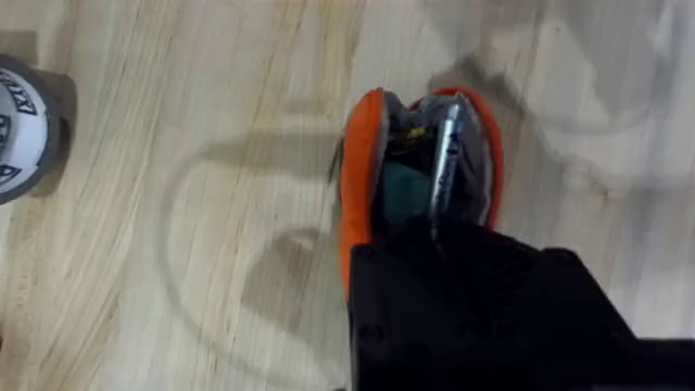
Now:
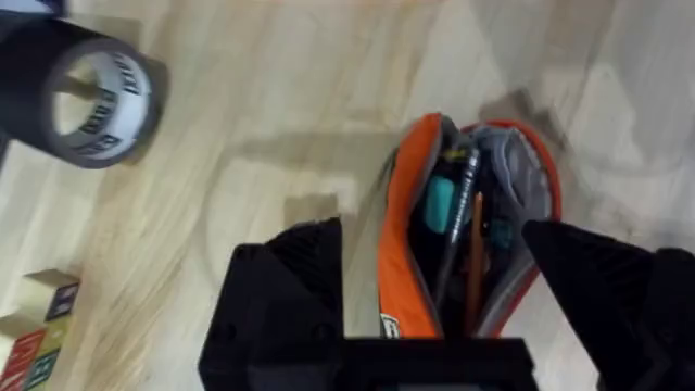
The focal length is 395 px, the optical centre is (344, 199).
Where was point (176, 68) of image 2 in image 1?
[82, 80]
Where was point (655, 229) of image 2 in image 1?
[631, 187]
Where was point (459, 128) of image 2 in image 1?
[406, 104]
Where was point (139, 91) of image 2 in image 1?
[35, 111]
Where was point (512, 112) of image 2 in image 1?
[462, 81]
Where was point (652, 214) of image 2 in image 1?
[625, 173]
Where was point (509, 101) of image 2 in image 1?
[459, 71]
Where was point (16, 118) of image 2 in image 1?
out of view
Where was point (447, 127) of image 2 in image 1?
[392, 104]
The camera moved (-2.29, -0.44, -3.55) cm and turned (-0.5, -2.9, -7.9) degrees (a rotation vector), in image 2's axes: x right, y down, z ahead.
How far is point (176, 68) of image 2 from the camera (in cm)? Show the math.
Same point in image 1: (82, 80)
Lens distortion: small
With the camera's turn undone = (82, 80) rotated by (0.5, 2.9, 7.9) degrees = (127, 47)
Parallax in x = 127 − 176 = -49 px
Pixels from centre = 127 − 344 = -217 px
Depth = (focal length × move right − pixels from centre × move ahead) ÷ parallax = (395 × (-2.29) − (-217) × (-3.55)) ÷ (-49) = (-904.55 − 770.35) ÷ (-49) = -1674.9 ÷ (-49) = 34.2 cm
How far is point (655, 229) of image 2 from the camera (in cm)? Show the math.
Same point in image 1: (631, 187)
Lens distortion: small
With the camera's turn undone = (631, 187) rotated by (0.5, 2.9, 7.9) degrees = (662, 226)
Parallax in x = 662 − 655 = 7 px, too small to triangulate
Depth ≈ 33.0 cm
